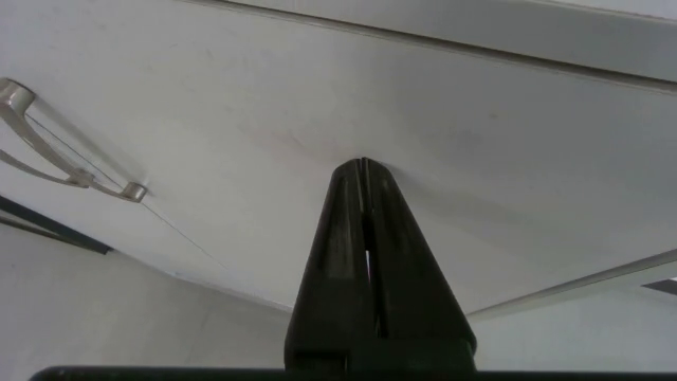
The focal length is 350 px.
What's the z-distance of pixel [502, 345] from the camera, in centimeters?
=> 74.7 cm
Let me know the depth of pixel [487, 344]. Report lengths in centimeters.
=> 74.8 cm
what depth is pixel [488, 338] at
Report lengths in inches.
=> 29.8 in
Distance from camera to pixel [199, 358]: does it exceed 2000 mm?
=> no
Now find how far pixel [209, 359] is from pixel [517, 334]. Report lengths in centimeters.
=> 69.8 cm
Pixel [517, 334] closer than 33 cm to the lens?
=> no
